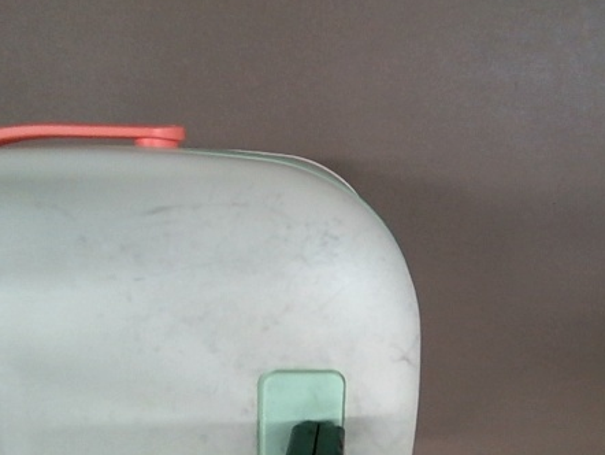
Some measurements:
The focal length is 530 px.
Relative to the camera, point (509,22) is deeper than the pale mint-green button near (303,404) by 154 millimeters.
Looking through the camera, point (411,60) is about 316 millimeters away.
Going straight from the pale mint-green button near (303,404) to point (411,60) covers 231 millimeters.
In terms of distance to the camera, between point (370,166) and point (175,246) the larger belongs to point (370,166).
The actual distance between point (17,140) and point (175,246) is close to 88 millimeters.
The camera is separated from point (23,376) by 157 millimeters.
